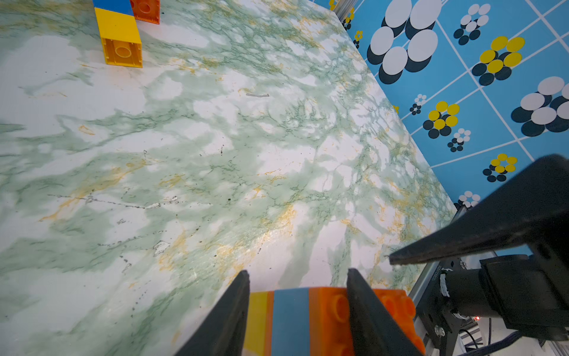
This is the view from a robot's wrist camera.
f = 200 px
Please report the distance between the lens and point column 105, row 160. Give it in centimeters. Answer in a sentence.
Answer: The distance between the lens and point column 105, row 160 is 17.8 centimeters.
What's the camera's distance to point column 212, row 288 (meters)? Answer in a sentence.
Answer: Looking through the camera, point column 212, row 288 is about 0.180 meters away.
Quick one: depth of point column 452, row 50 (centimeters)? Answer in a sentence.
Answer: Point column 452, row 50 is at a depth of 54.8 centimeters.
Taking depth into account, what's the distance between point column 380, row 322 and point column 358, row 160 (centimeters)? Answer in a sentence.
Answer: Point column 358, row 160 lies at a distance from point column 380, row 322 of about 34.4 centimeters.
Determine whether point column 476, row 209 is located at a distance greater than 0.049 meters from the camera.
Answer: Yes.
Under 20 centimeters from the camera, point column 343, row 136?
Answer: No.
